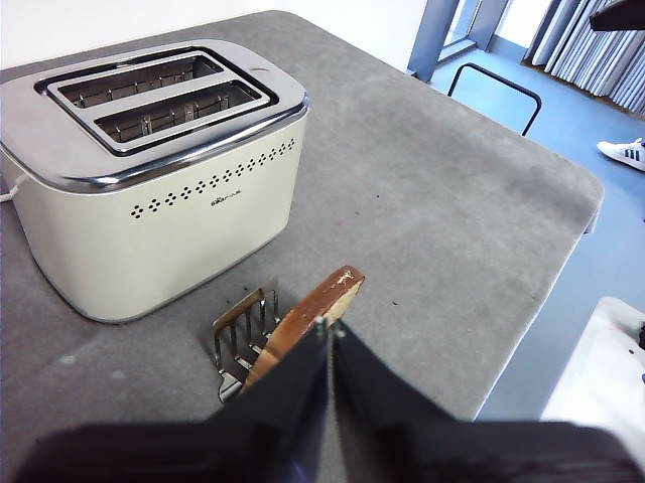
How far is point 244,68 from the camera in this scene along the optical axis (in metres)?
0.441

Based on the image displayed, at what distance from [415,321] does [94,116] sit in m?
0.363

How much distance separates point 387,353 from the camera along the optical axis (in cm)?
46.6

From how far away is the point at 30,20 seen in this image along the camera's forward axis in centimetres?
66.8

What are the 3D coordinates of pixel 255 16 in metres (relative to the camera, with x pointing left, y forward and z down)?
(0.160, 0.988, -0.486)

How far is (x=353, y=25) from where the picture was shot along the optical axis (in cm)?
123.7

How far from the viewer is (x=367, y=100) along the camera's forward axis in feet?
2.738

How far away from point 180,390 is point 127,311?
8.4 centimetres

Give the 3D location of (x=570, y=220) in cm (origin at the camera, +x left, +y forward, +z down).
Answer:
(-36.3, 69.3, -3.2)

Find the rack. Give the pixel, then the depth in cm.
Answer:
(243, 333), 44.8 cm

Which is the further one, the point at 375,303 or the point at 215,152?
the point at 375,303

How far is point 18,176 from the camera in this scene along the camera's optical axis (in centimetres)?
32.4

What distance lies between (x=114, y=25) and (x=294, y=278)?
0.582 metres

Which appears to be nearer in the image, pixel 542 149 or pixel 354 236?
pixel 354 236

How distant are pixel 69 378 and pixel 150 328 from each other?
76 mm

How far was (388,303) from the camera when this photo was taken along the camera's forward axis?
512 millimetres

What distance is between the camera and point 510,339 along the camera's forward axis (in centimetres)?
51.2

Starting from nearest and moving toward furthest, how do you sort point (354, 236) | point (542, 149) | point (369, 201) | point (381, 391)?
point (381, 391)
point (354, 236)
point (369, 201)
point (542, 149)
